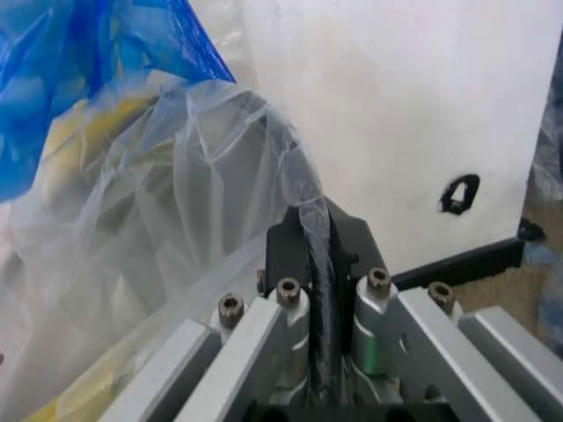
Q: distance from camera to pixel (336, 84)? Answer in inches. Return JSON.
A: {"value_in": 13.7}
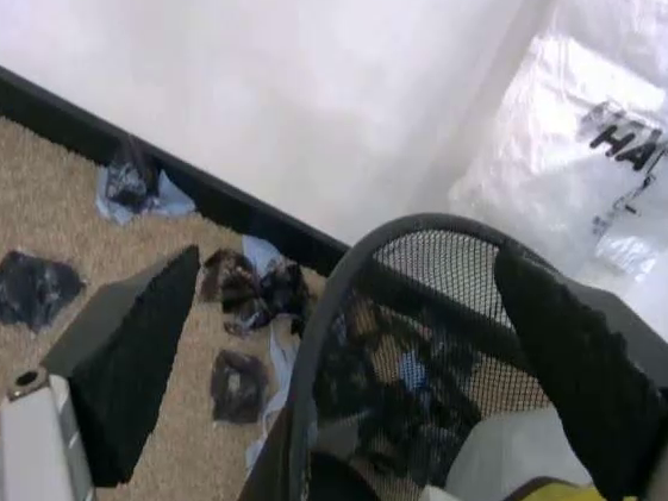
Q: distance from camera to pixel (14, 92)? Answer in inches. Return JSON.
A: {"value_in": 15.7}
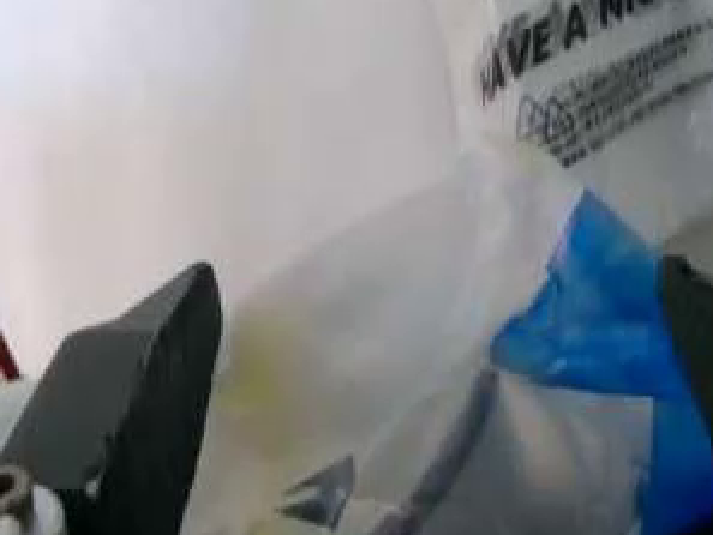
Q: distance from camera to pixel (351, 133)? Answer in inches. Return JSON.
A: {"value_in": 23.1}
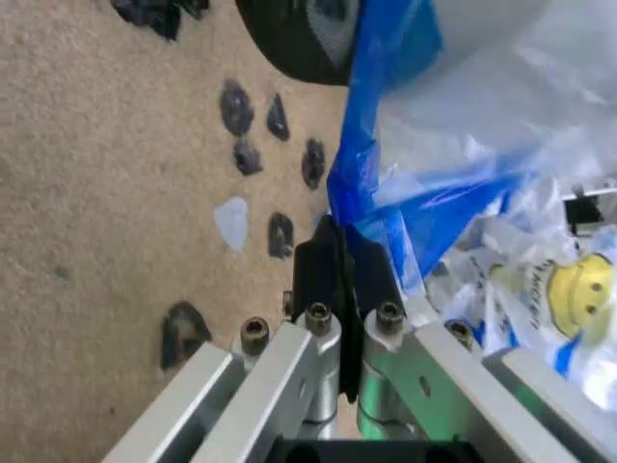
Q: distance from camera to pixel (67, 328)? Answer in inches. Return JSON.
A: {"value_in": 11.3}
